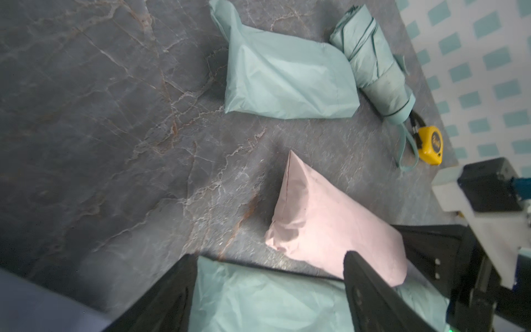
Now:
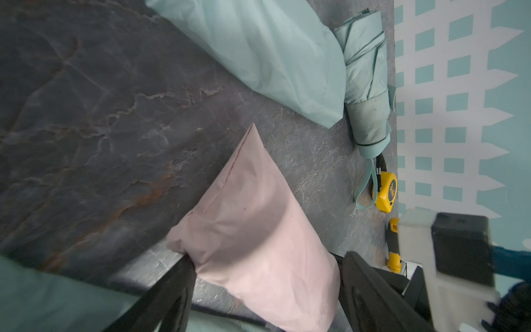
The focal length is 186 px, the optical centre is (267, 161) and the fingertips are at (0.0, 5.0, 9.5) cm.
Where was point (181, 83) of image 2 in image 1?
[244, 138]
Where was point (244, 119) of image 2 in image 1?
[285, 141]
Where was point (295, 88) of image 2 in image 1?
[314, 104]
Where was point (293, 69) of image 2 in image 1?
[308, 92]
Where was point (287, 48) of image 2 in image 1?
[299, 82]
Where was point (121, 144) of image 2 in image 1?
[228, 186]
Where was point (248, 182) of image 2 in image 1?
[301, 191]
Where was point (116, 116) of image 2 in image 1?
[221, 173]
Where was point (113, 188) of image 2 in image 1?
[232, 212]
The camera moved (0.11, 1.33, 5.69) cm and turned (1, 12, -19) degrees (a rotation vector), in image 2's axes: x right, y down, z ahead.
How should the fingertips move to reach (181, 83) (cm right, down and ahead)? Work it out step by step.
Match in image 1: (244, 138)
Lens distortion: small, but non-square pixels can throw off triangulation
Depth by eye ≈ 10.9 cm
Right of the camera ≈ -5.1 cm
Down from the camera ≈ -4.3 cm
From the fingertips = (right, down, depth) - fingertips = (-5.1, -4.3, 10.9) - (0.0, 5.0, 9.5) = (-5.1, -9.3, 1.4) cm
Would closing now pinch that exact spot? no
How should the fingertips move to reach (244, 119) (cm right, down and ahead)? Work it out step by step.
Match in image 1: (285, 141)
Lens distortion: small
Corrected for the turn = (285, 141) rotated by (-1, -12, 19) degrees = (252, 145)
Shift in y = 145 - 119 = 26 px
Pixels from centre = 145 - 161 = -16 px
Depth = (focal length · move down - pixels from centre · move ahead) / shift = (186 · 1.33 - (-16) · 5.69) / 26 = (247.38 - (-91.04)) / 26 = 338.42 / 26 = 13.0 cm
Right of the camera ≈ -1.7 cm
Down from the camera ≈ -2.7 cm
From the fingertips = (right, down, depth) - fingertips = (-1.7, -2.7, 13.0) - (0.0, 5.0, 9.5) = (-1.7, -7.7, 3.5) cm
Would closing now pinch that exact spot? no
